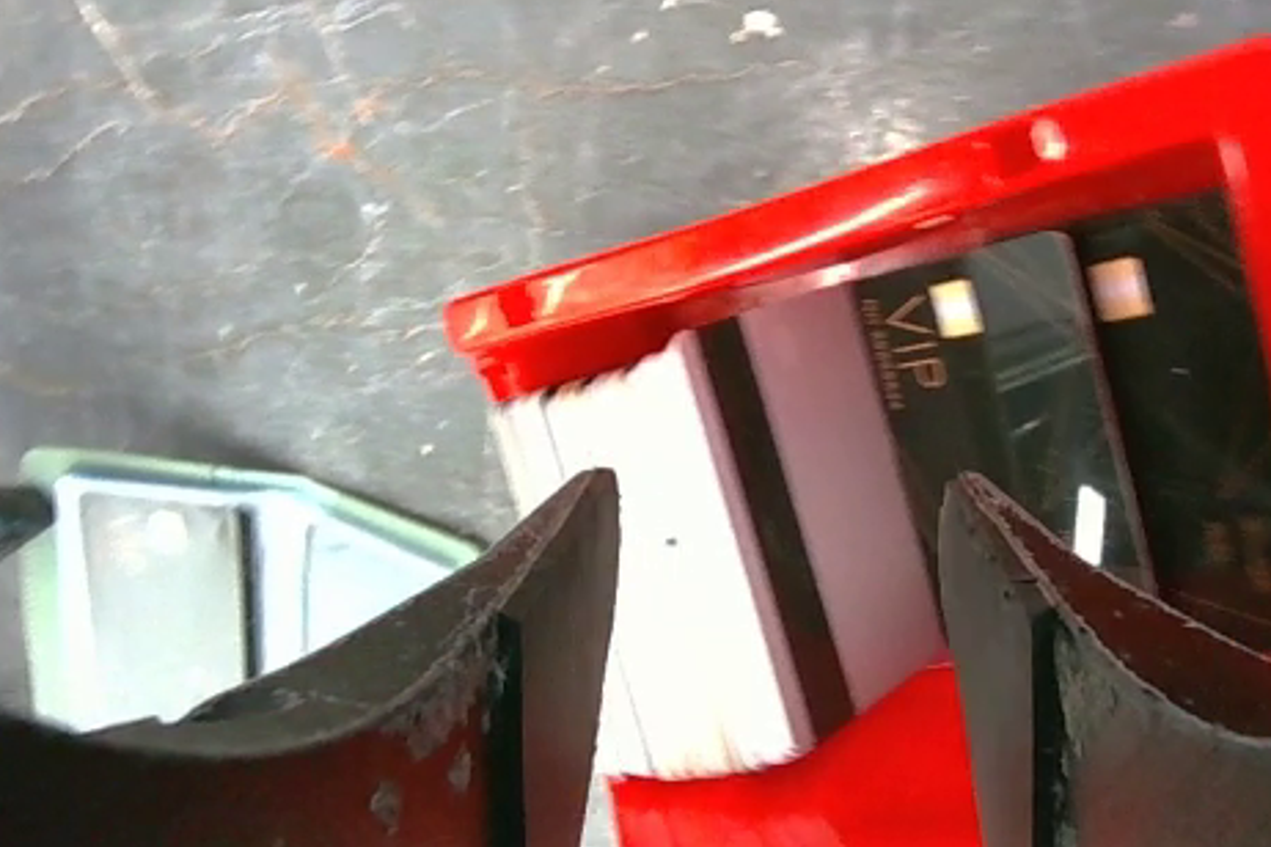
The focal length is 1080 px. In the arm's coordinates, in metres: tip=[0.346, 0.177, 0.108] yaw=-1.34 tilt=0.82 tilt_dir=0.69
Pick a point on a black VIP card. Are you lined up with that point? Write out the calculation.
Black VIP card: pixel (1176, 328)
Going straight down, the gripper lands at: (949, 389)
Offset right in the image ≈ 0.044 m
Offset up in the image ≈ 0.014 m
Image right, in the arm's axes = (cos(yaw), sin(yaw)) = (cos(-1.34), sin(-1.34)) = (0.229, -0.973)
Image up, in the arm's axes = (-sin(yaw), cos(yaw)) = (0.973, 0.229)
Move = offset right × image right + offset up × image up = 0.044 × (0.229, -0.973) + 0.014 × (0.973, 0.229) = (0.024, -0.040) m
Goal = tip + move = (0.346, 0.177) + (0.024, -0.040) = (0.370, 0.137) m
Length of the move = √(0.024² + (-0.040)²) = 0.047 m
Lined up (within 0.02 m)? 0.047 ≥ 0.02, so no
